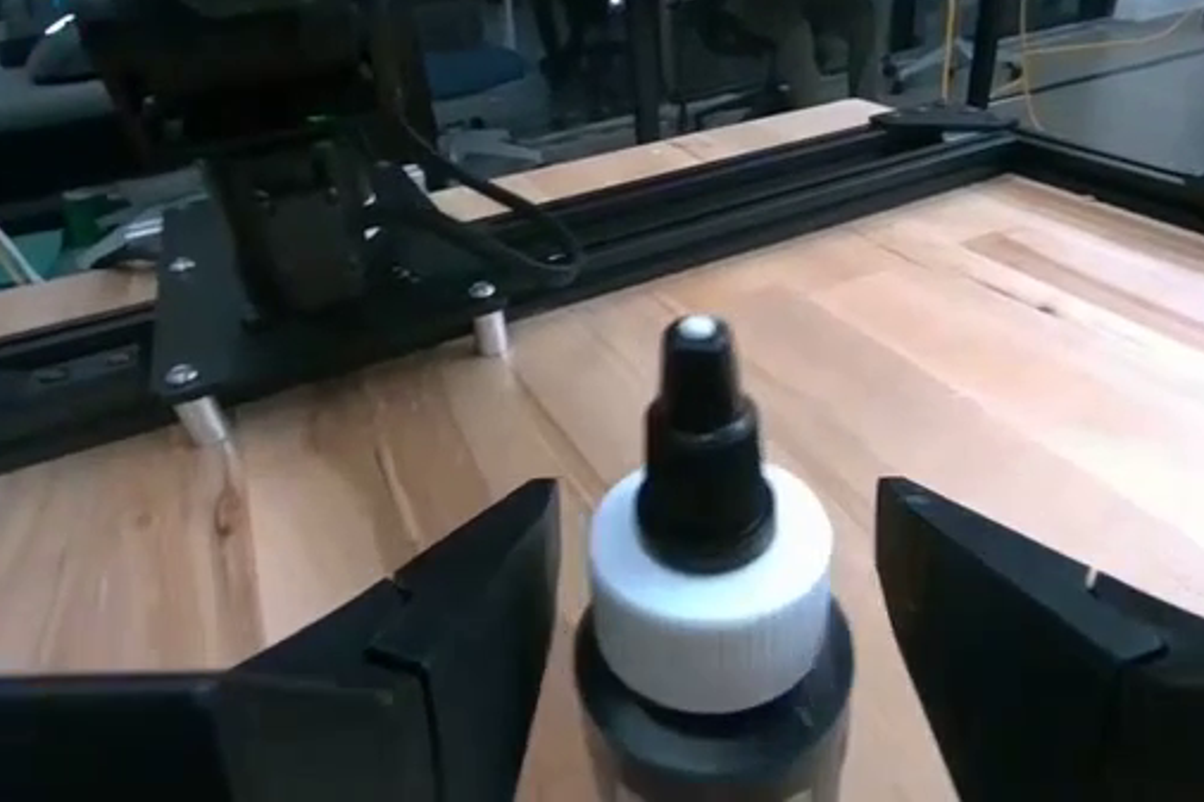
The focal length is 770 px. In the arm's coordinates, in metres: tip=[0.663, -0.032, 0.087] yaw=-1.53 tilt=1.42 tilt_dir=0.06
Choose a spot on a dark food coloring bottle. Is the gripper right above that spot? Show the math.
Dark food coloring bottle: at (698, 569)
Going straight down, the gripper lands: below the image
Error right in the image: about -0.004 m
Error up in the image: about -0.023 m, after correcting for the viewing angle (in raw pixels, the point is above the landing spot)
Image right, in the arm's axes = (cos(yaw), sin(yaw)) = (cos(-1.53), sin(-1.53)) = (0.041, -0.999)
Image up, in the arm's axes = (-sin(yaw), cos(yaw)) = (0.999, 0.041)
Move = error right * image right + error up * image up = -0.004 * (0.041, -0.999) + (-0.023) * (0.999, 0.041) = (-0.023, 0.003) m
Target = tip + move = (0.663, -0.032) + (-0.023, 0.003) = (0.640, -0.029) m
Length of the move = sqrt((-0.023)^2 + 0.003^2) = 0.023 m
Lined up (within 0.02 m)? 0.023 >= 0.02, so no
